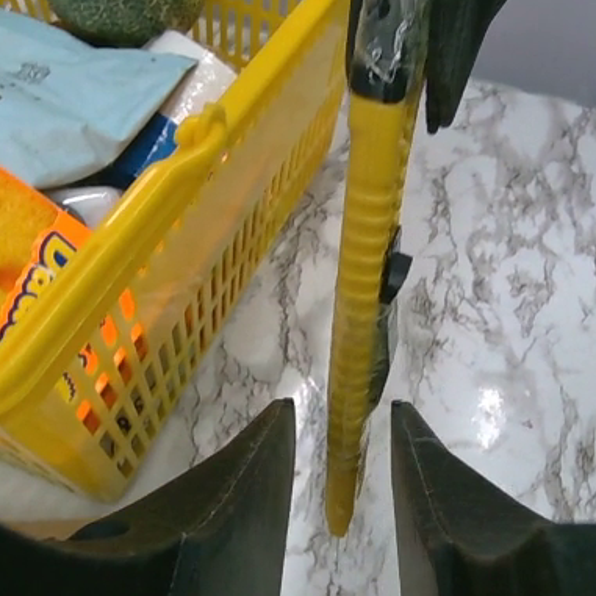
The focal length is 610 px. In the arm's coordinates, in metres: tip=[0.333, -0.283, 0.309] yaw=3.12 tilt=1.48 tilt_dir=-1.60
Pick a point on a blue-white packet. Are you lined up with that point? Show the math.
Blue-white packet: at (52, 107)
Spot straight below the gripper: (340, 414)
Offset right in the picture ≈ -0.176 m
Offset up in the picture ≈ 0.258 m
Picture right, in the arm's axes = (cos(yaw), sin(yaw)) = (cos(3.12), sin(3.12)) = (-1.000, 0.022)
Picture up, in the arm's axes = (-sin(yaw), cos(yaw)) = (-0.022, -1.000)
Move = offset right × picture right + offset up × picture up = -0.176 × (-1.000, 0.022) + 0.258 × (-0.022, -1.000) = (0.170, -0.262) m
Goal = tip + move = (0.333, -0.283) + (0.170, -0.262) = (0.503, -0.545) m
Distance to move = √(0.170² + (-0.262)²) = 0.312 m
Lined up (within 0.02 m)? 0.312 ≥ 0.02, so no
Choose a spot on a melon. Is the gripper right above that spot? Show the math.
Melon: at (114, 0)
Spot straight below the gripper: (340, 414)
Offset right in the picture ≈ -0.158 m
Offset up in the picture ≈ 0.360 m
Picture right, in the arm's axes = (cos(yaw), sin(yaw)) = (cos(3.12), sin(3.12)) = (-1.000, 0.022)
Picture up, in the arm's axes = (-sin(yaw), cos(yaw)) = (-0.022, -1.000)
Move = offset right × picture right + offset up × picture up = -0.158 × (-1.000, 0.022) + 0.360 × (-0.022, -1.000) = (0.150, -0.363) m
Goal = tip + move = (0.333, -0.283) + (0.150, -0.363) = (0.483, -0.646) m
Distance to move = √(0.150² + (-0.363)²) = 0.393 m
Lined up (within 0.02 m)? 0.393 ≥ 0.02, so no
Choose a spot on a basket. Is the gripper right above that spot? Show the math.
Basket: at (146, 298)
Spot straight below the gripper: (340, 414)
Offset right in the picture ≈ -0.088 m
Offset up in the picture ≈ 0.114 m
Picture right, in the arm's axes = (cos(yaw), sin(yaw)) = (cos(3.12), sin(3.12)) = (-1.000, 0.022)
Picture up, in the arm's axes = (-sin(yaw), cos(yaw)) = (-0.022, -1.000)
Move = offset right × picture right + offset up × picture up = -0.088 × (-1.000, 0.022) + 0.114 × (-0.022, -1.000) = (0.085, -0.116) m
Goal = tip + move = (0.333, -0.283) + (0.085, -0.116) = (0.418, -0.399) m
Distance to move = √(0.085² + (-0.116)²) = 0.144 m
Lined up (within 0.02 m)? 0.144 ≥ 0.02, so no
